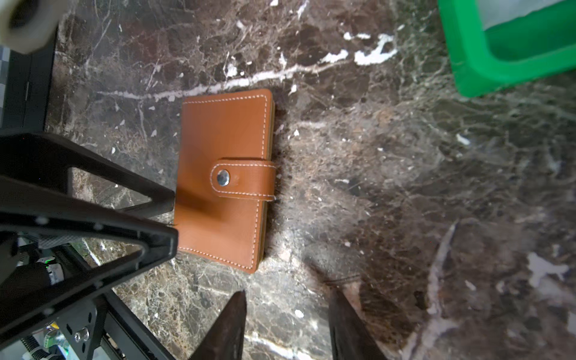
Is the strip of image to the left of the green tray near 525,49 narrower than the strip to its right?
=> no
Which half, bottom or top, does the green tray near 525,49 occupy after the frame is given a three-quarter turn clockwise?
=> top
